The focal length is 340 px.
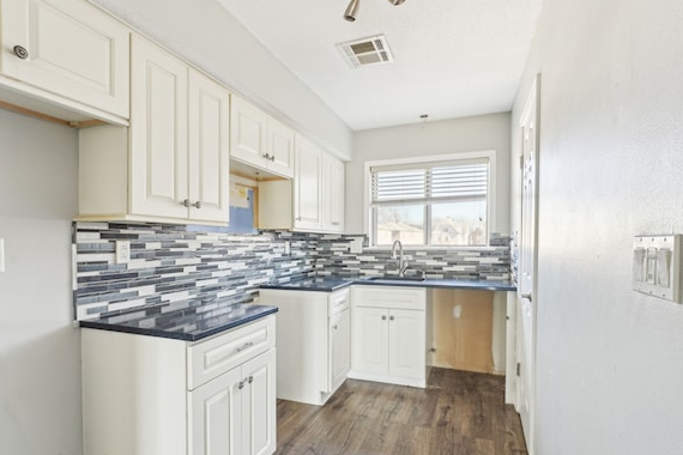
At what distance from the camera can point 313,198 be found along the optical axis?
3.07 metres

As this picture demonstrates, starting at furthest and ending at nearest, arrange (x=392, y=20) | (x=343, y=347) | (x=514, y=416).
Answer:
1. (x=343, y=347)
2. (x=514, y=416)
3. (x=392, y=20)

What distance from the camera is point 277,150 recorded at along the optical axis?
2.49 m

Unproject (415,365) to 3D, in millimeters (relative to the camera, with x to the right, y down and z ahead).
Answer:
(637, 1199, 2934)

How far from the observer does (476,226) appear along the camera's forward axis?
11.4 feet

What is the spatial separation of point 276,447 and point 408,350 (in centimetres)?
137

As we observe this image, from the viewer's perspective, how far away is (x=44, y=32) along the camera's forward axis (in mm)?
1127

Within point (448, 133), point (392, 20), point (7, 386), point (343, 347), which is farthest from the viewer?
point (448, 133)

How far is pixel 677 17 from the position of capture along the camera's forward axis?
1.88 ft

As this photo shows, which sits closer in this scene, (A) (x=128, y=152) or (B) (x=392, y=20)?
(A) (x=128, y=152)

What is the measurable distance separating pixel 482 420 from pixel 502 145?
7.98ft

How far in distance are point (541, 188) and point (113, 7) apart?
2.04 meters

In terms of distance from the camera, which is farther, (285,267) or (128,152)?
(285,267)

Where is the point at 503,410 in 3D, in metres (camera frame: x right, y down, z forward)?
(1.22, 1.38, 2.55)

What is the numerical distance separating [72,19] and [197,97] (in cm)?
59

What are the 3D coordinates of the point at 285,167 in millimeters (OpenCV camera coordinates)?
(-427, -461, 2614)

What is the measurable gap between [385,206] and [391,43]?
1896mm

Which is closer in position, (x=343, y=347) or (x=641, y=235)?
(x=641, y=235)

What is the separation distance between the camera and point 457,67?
2.48 m

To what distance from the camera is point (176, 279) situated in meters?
2.03

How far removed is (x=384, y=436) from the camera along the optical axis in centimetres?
220

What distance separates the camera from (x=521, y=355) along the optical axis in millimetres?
2400

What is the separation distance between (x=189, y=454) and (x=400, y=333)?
1964 mm
